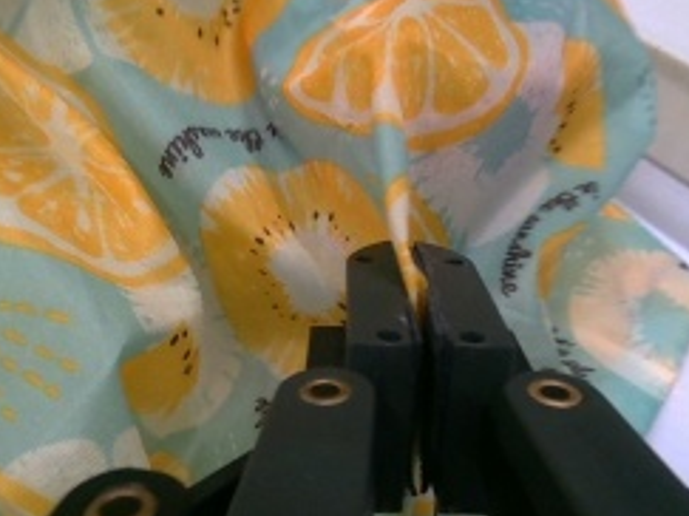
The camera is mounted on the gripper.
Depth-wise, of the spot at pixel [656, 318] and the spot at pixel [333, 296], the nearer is the spot at pixel [333, 296].
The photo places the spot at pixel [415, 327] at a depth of 8.4cm.
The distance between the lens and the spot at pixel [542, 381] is 7.1cm.
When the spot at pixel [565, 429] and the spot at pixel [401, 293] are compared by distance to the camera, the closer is the spot at pixel [565, 429].
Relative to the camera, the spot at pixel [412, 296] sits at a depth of 9.1cm.
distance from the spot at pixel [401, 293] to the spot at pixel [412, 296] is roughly 0.2cm
